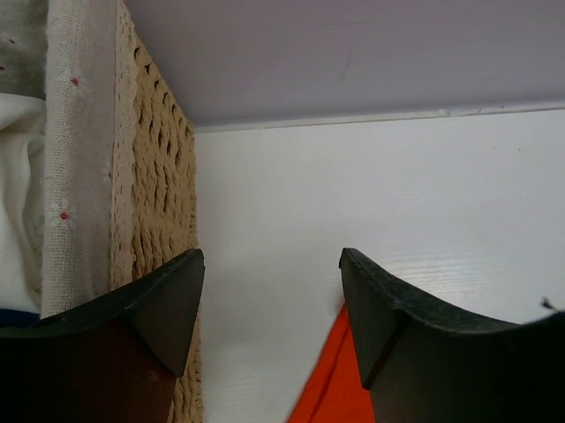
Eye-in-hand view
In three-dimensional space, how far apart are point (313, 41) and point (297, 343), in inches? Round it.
About 9 inches, straight-line.
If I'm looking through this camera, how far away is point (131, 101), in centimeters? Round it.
About 17 centimeters from the camera.
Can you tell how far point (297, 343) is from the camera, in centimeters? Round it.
It's 27 centimeters away.
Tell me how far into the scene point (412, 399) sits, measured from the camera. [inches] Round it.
Point (412, 399) sits about 3 inches away.
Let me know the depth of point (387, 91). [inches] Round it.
11 inches, roughly.
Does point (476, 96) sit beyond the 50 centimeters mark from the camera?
no
